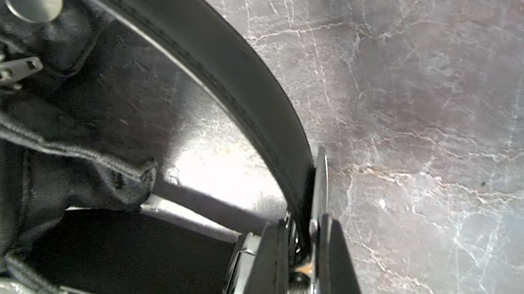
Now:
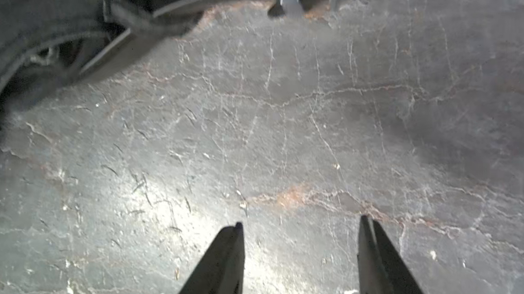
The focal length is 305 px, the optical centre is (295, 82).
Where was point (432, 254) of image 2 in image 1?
[381, 203]
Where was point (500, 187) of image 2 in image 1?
[451, 128]
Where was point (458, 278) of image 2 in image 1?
[407, 224]
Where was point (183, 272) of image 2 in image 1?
hidden
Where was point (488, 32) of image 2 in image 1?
out of view
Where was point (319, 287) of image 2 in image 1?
hidden
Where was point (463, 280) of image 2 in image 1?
[412, 225]
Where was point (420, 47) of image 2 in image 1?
out of view
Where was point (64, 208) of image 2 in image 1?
out of view
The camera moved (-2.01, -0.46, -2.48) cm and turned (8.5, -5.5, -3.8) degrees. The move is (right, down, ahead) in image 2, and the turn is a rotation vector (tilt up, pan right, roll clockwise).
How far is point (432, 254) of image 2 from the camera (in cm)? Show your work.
Same point in image 1: (381, 203)
Lens distortion: small, but non-square pixels can throw off triangulation
Depth by eye ~ 15.8 cm
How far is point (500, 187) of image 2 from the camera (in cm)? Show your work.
Same point in image 1: (451, 128)
Lens distortion: small, but non-square pixels can throw off triangulation
Depth by eye ~ 15.4 cm
